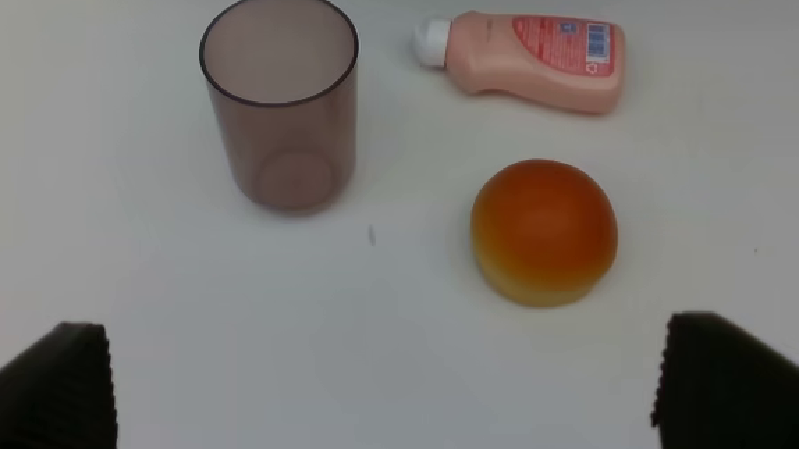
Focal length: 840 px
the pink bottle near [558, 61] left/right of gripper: Right
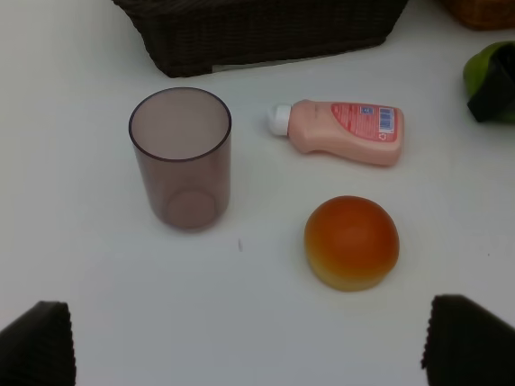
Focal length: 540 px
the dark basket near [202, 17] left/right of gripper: Left
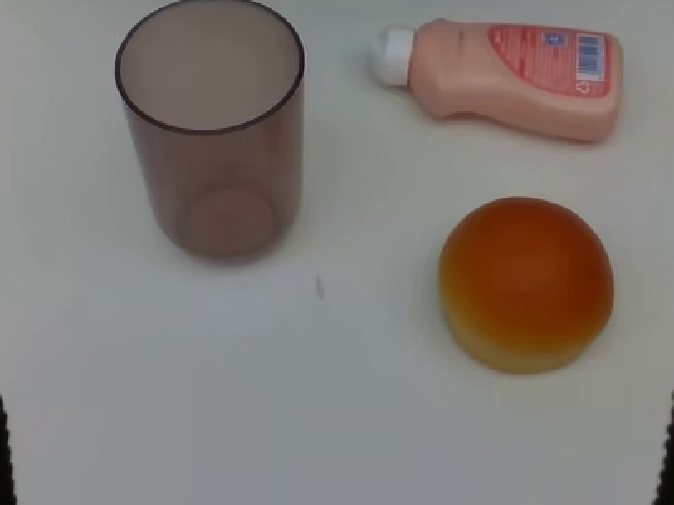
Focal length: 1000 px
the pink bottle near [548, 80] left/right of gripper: Right
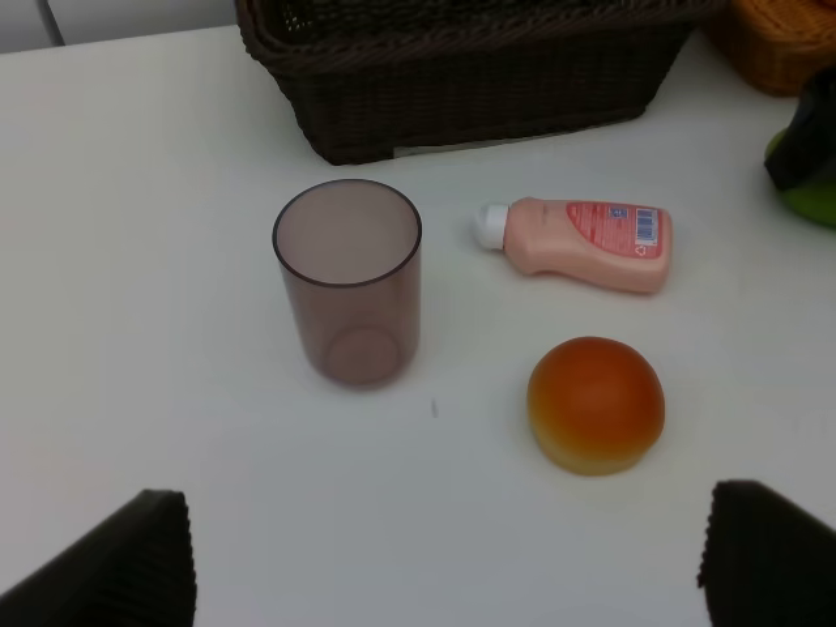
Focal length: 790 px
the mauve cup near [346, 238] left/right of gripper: Left
